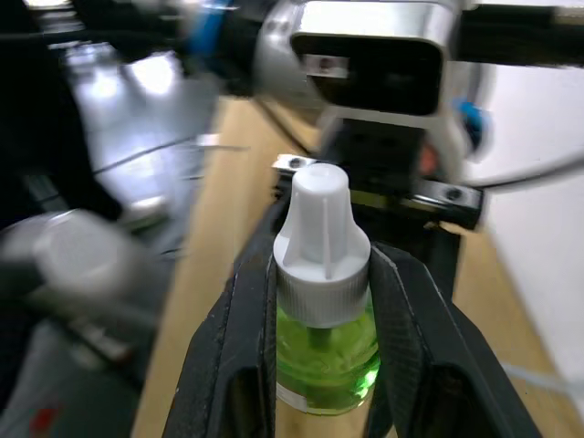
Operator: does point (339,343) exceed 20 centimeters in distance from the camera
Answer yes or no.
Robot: No.
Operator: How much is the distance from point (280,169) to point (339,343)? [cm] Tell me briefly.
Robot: The distance is about 7 centimeters.
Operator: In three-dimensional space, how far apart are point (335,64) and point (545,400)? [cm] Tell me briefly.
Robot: Approximately 27 centimeters.
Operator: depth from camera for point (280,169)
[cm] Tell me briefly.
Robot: It's about 13 centimeters away.
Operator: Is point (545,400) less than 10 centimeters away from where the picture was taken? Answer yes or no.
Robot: No.
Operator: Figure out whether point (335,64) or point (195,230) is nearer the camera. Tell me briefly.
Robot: Point (335,64) sits closer.
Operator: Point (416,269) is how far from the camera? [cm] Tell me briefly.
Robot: Depth: 8 centimeters.
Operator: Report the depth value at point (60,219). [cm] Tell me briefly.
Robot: That's 34 centimeters.
